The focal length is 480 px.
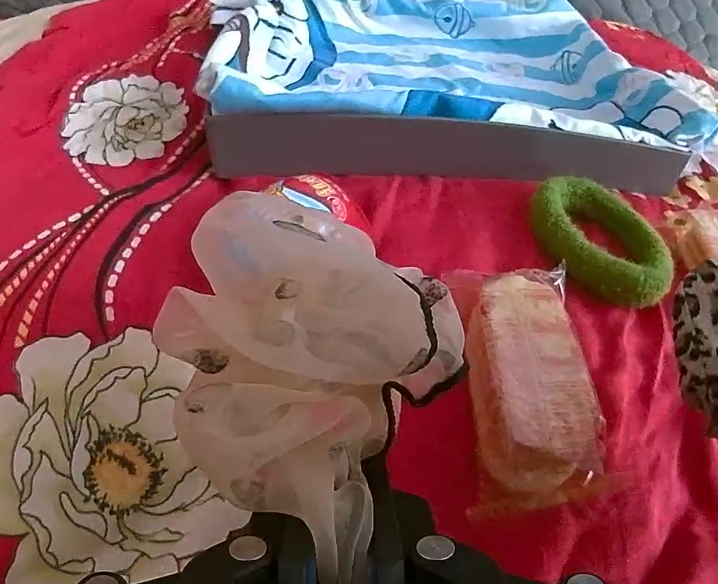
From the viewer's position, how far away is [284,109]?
0.216m

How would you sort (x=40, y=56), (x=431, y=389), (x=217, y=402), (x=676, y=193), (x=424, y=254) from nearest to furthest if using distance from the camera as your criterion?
(x=217, y=402) → (x=431, y=389) → (x=424, y=254) → (x=676, y=193) → (x=40, y=56)

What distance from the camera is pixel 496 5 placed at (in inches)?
14.46

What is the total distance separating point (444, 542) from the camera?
7.7cm

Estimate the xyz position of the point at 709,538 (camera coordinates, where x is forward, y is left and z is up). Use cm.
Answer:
(13.1, -13.8, -9.2)

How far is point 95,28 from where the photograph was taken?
35.9 cm

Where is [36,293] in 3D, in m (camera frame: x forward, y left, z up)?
(0.173, 0.138, 0.002)

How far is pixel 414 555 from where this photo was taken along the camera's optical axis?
75 mm

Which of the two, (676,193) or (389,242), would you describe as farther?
(676,193)

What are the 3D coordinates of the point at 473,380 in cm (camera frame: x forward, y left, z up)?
(17.3, -4.3, -3.2)

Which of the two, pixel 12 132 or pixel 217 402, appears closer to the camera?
pixel 217 402

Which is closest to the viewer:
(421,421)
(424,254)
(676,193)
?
(421,421)

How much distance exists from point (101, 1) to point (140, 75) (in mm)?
238

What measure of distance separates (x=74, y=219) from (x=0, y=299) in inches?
2.27

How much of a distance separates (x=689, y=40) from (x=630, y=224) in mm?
718

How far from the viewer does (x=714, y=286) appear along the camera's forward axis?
0.416ft

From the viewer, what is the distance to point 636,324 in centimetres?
19.8

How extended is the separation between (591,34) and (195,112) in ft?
1.082

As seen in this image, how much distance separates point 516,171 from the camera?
258 mm

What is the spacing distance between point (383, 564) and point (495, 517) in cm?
8.5

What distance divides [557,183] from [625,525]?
0.556 feet

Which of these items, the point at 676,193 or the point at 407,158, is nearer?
the point at 407,158

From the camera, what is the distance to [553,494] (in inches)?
5.62
